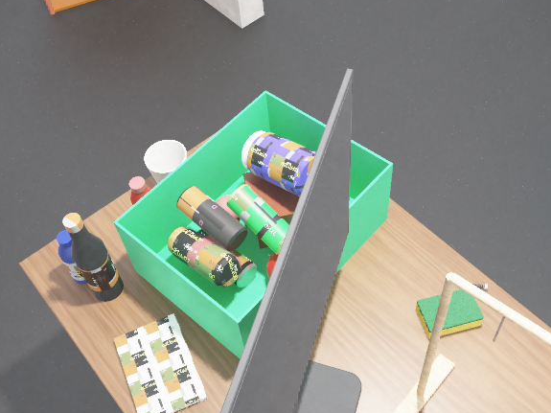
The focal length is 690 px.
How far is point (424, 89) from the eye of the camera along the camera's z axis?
7.843 feet

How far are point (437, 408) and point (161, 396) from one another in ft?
1.50

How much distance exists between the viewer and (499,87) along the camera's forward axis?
7.776ft

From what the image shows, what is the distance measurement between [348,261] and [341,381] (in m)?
0.24

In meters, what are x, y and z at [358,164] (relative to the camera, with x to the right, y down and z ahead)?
(0.154, -0.078, 1.295)

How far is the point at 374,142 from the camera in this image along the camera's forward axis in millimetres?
2271

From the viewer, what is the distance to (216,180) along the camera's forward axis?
1378 millimetres

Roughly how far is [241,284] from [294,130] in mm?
325

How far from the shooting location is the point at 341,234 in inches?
44.23

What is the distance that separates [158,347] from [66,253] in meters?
0.24

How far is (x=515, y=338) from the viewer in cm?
120.5

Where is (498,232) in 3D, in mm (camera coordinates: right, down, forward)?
(642, 74, 2041)

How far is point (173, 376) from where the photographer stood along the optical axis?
1191 millimetres

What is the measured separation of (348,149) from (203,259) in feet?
1.15

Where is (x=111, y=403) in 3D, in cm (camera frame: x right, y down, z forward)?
(-43.3, 52.3, 181.1)

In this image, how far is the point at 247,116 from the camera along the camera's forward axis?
134.4 cm

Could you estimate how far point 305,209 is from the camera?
78.7 centimetres

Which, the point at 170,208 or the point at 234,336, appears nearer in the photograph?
the point at 234,336

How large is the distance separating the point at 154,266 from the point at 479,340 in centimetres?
57.2
